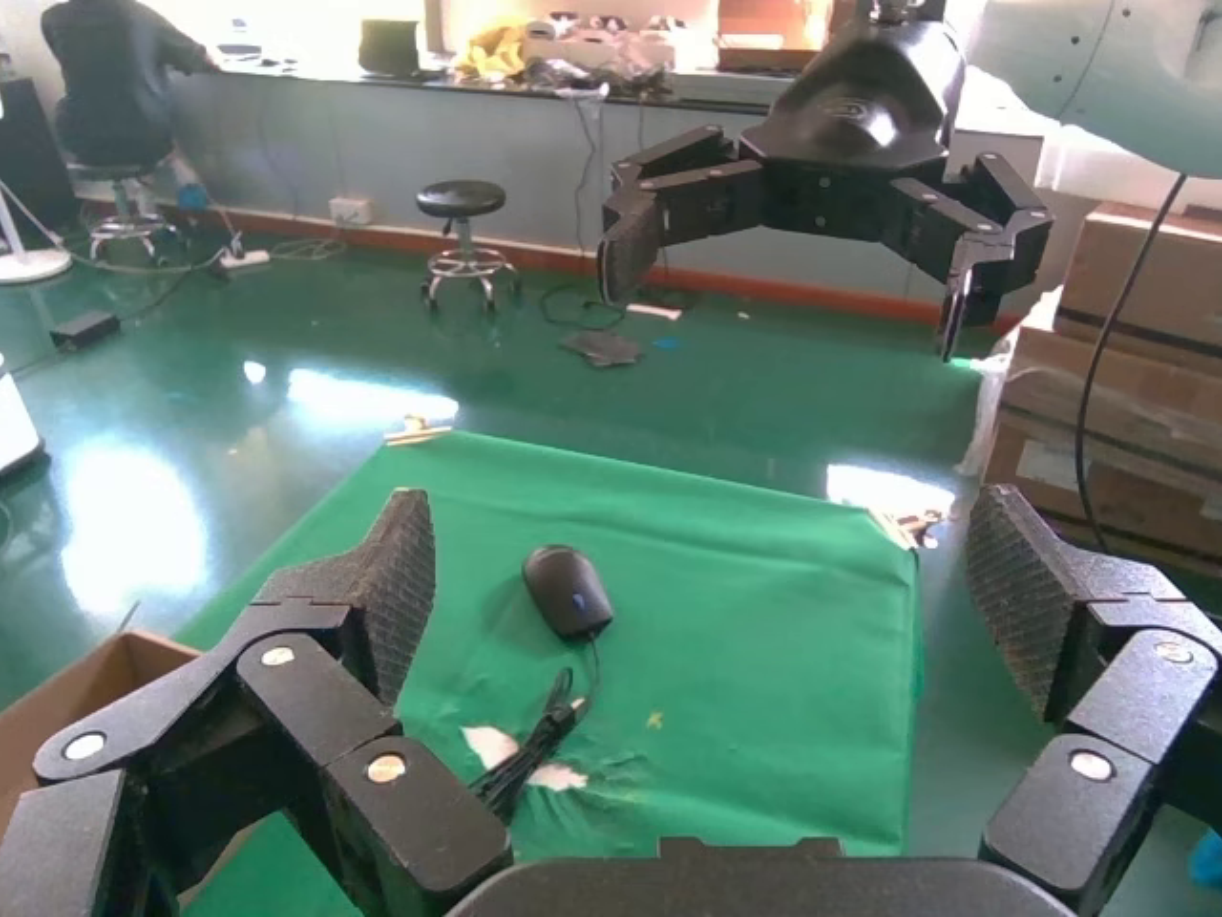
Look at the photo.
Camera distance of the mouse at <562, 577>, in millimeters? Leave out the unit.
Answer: 689
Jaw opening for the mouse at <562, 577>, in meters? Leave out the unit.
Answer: 0.057
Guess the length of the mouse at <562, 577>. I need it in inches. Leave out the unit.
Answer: 3.4
